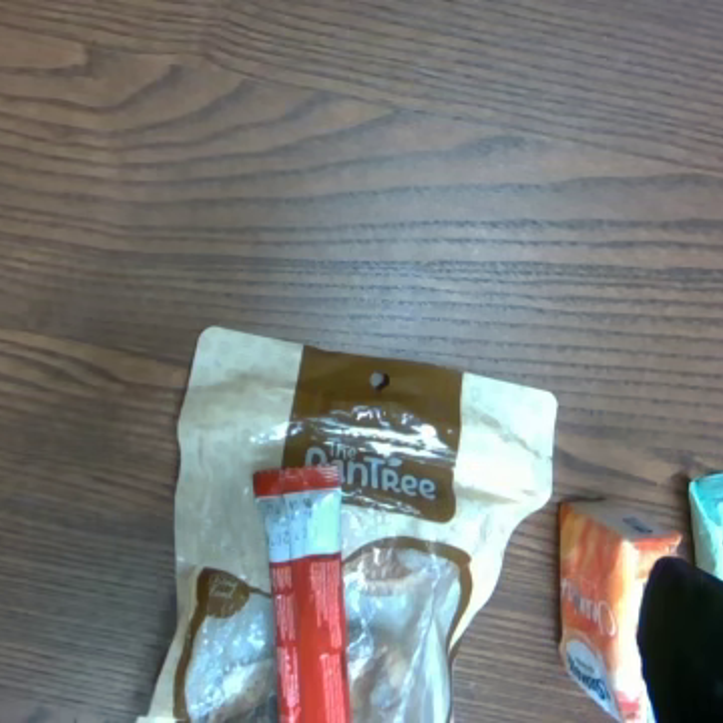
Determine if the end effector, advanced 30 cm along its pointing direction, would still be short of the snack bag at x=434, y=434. No
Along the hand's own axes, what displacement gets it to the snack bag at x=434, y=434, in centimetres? 6 cm to the right, 7 cm down, 15 cm forward
